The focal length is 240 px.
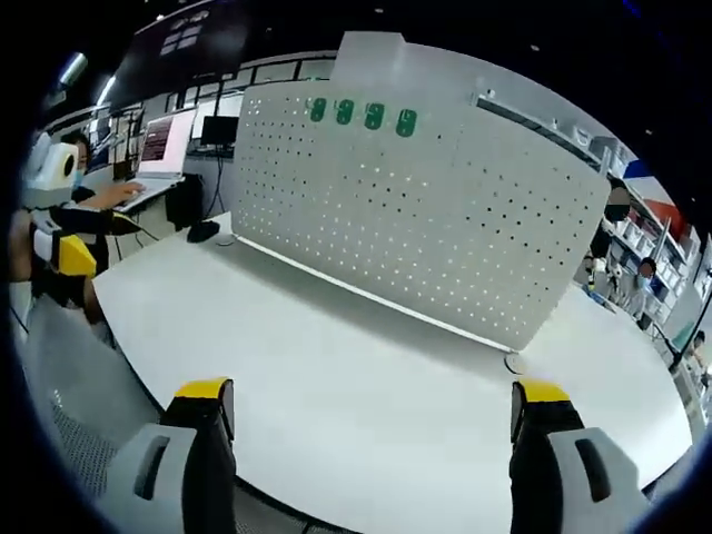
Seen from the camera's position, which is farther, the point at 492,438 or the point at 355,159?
the point at 355,159

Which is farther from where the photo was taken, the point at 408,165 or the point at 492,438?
the point at 408,165

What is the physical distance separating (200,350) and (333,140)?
379 millimetres

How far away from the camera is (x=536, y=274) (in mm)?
315

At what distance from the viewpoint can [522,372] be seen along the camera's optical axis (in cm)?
34.6

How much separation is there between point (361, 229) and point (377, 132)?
164mm

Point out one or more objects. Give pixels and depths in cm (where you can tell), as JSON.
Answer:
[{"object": "mounting plate", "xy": [434, 223], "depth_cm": 34.6}, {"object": "laptop", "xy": [156, 145]}]

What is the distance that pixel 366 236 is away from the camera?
1.303ft

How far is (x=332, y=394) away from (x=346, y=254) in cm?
24.8

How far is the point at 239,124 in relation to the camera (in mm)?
381

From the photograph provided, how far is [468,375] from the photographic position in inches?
12.89

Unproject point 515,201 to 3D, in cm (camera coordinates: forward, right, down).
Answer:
(28.6, 21.3, -10.4)

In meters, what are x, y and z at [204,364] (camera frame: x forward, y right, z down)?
(0.235, -0.217, 0.120)

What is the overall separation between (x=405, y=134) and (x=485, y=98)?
212.7 cm

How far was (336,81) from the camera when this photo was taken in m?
0.289

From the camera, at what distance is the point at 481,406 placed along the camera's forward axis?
0.911 ft

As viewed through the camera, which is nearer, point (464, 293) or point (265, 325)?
point (265, 325)

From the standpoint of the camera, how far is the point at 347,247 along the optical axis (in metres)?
0.419
